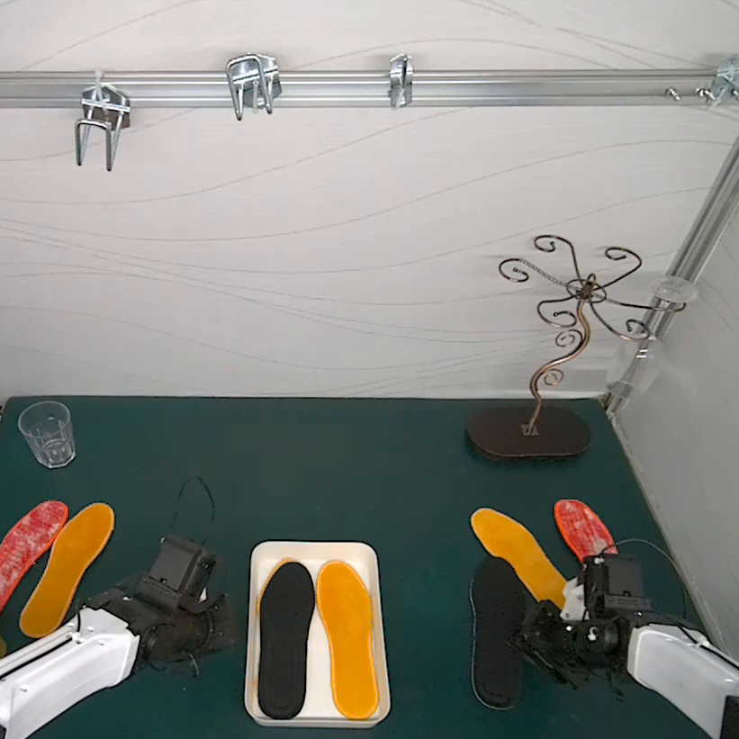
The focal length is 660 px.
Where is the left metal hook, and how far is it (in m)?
(106, 106), 0.804 m
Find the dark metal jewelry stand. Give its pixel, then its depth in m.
(516, 432), 1.193 m
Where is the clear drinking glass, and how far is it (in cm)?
(46, 426), 114.9 cm
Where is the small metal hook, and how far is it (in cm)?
(400, 87), 80.1 cm
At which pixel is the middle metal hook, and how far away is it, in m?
(254, 81), 0.782 m
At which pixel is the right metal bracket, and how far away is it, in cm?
(727, 77), 78.4 cm
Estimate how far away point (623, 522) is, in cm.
107.8
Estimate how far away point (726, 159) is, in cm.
92.5
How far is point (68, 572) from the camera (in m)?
1.010
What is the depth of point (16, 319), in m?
1.120
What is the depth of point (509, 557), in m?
1.032
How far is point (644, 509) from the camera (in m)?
1.107
